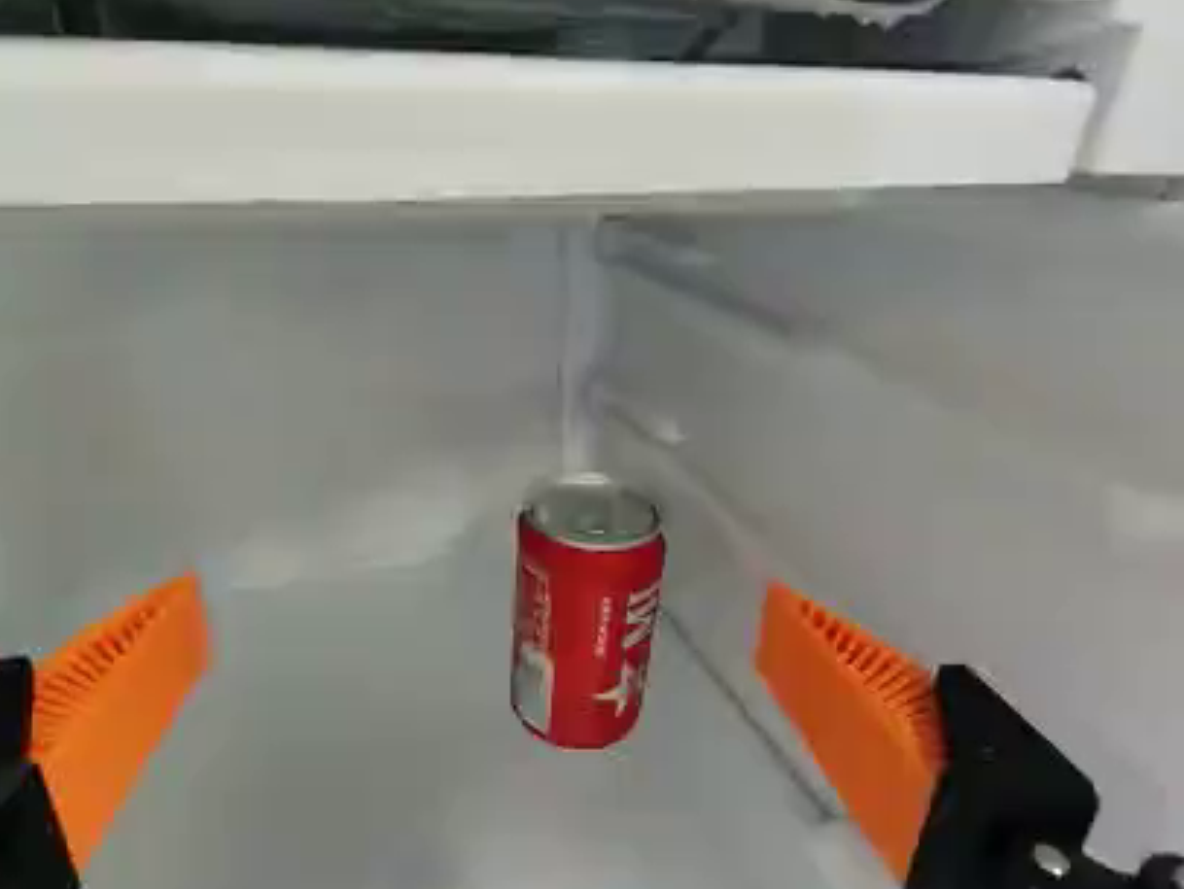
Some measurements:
Input: I'm about to grab the red can seen at (590, 537). How wide is it? Tell me briefly.
Output: Close to 0.055 m.
Input: how long the red can seen at (590, 537) is? Tell me briefly.
Output: I'd put the red can seen at (590, 537) at 0.110 m.
Input: Tell me how far into the scene the red can seen at (590, 537) sits, measured from the camera. Tell me briefly.
Output: The red can seen at (590, 537) sits about 0.251 m away.
Input: Can you tell how far the fridge is from the camera? Tell me briefly.
Output: It's roughly 0.077 m from the lens.
